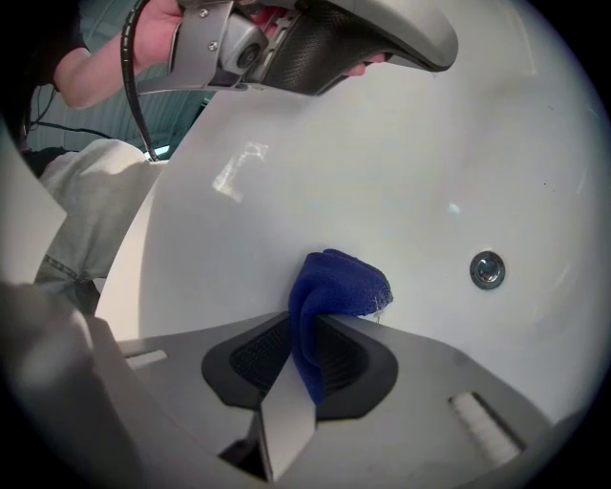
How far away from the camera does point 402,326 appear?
0.615 ft

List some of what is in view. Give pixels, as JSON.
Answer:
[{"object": "blue cloth", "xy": [337, 282]}]
